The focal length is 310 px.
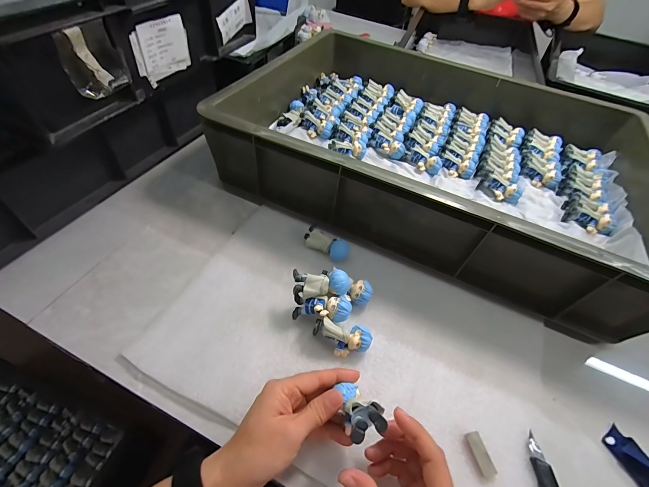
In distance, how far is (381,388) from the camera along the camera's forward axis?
325mm

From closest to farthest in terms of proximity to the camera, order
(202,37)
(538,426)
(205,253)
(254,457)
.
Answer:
1. (254,457)
2. (538,426)
3. (205,253)
4. (202,37)

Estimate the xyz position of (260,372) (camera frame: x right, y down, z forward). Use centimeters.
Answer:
(-6.5, 13.2, 32.1)

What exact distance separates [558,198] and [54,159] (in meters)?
0.71

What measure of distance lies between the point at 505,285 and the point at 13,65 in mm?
549

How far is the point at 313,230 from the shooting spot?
41.9 cm

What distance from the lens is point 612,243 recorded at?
17.09 inches

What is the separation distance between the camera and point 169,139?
51.7 cm

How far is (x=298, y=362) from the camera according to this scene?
1.095 ft

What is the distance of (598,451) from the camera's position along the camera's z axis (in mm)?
307

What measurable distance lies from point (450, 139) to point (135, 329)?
547mm

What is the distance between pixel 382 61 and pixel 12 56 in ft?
1.90

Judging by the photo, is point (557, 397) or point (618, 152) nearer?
point (557, 397)

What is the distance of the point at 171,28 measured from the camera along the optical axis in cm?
40.5

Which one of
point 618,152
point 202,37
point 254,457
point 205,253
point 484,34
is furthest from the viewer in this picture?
point 484,34

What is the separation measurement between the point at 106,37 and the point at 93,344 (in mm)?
325

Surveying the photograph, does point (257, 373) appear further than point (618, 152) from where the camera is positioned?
No

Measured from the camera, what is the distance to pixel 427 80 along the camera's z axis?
617mm

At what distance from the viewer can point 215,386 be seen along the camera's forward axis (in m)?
0.31

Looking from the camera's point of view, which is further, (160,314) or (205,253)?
(205,253)

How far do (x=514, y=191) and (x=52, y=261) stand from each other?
2.097 feet

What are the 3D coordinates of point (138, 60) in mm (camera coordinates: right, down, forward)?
(-227, -223, 383)

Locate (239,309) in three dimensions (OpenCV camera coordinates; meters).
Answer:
(-0.098, 0.076, 0.363)
